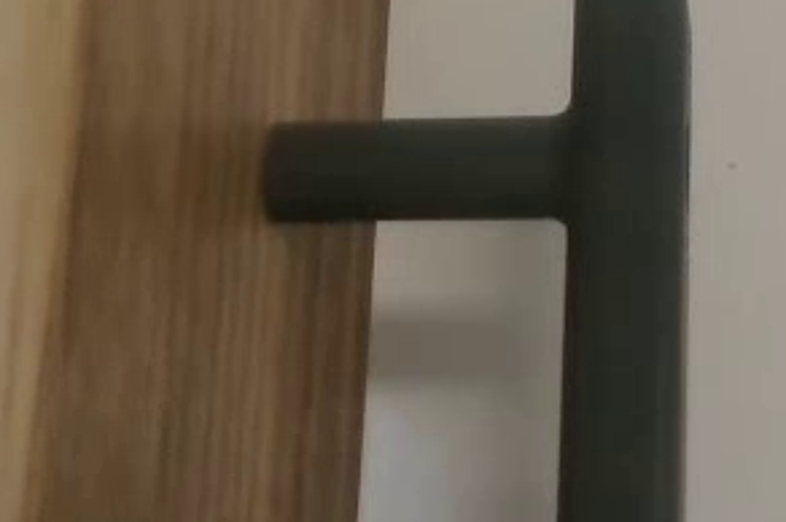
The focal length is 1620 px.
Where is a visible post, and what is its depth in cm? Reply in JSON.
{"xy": [415, 173], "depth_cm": 20.9}
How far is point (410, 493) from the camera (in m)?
0.26
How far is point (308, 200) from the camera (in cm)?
21.1
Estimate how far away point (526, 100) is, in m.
0.28
